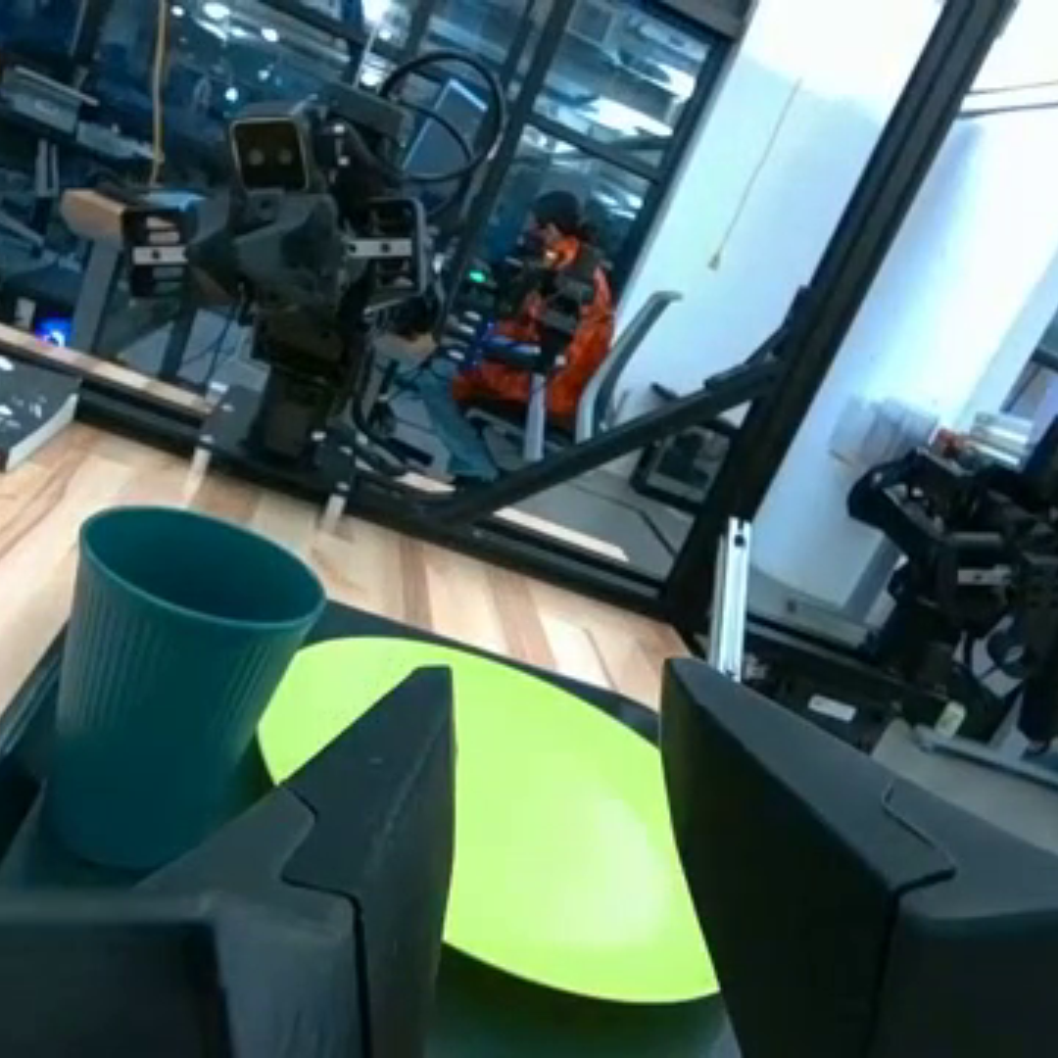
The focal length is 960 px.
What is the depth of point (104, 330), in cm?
222.8
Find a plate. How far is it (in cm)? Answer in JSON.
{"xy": [571, 906], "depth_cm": 39.7}
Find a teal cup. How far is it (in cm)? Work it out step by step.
Position in the image: (174, 706)
Edges: (63, 676), (264, 704)
Size in the image = sqrt((264 - 63)^2 + (704 - 676)^2) = 203 px
True size: about 6.3 cm
Depth = focal length * true size / size in the image = 960 * 6.3 / 203 = 29.8 cm
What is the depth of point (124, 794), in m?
0.30
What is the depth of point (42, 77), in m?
3.58
